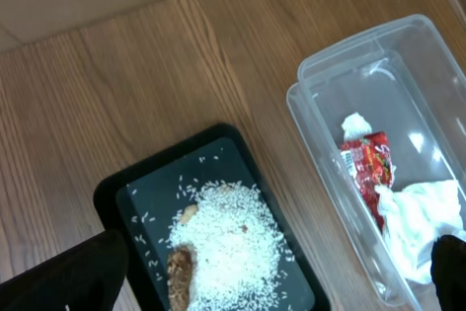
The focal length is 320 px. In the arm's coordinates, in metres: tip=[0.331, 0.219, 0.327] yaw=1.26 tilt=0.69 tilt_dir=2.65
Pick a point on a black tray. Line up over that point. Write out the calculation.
Black tray: pixel (143, 203)
Going straight down, the gripper lands at: (243, 216)
Offset right in the picture ≈ -0.125 m
Offset up in the picture ≈ 0.014 m
Picture right, in the arm's axes = (cos(yaw), sin(yaw)) = (cos(1.26), sin(1.26)) = (0.306, 0.952)
Picture up, in the arm's axes = (-sin(yaw), cos(yaw)) = (-0.952, 0.306)
Move = offset right * picture right + offset up * picture up = -0.125 * (0.306, 0.952) + 0.014 * (-0.952, 0.306) = (-0.052, -0.115) m
New position = tip + move = (0.331, 0.219) + (-0.052, -0.115) = (0.279, 0.104) m
Length of the move = sqrt((-0.052)^2 + (-0.115)^2) = 0.126 m
Lined up before moving (within 0.02 m)? 0.126 >= 0.02, so no
